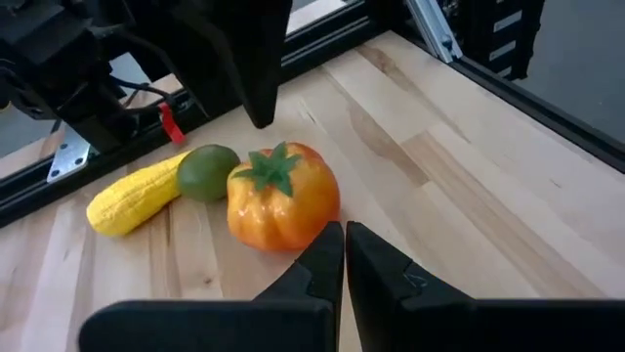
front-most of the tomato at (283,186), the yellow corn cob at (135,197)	the tomato
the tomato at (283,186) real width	75 millimetres
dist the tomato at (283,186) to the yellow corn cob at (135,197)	166 millimetres
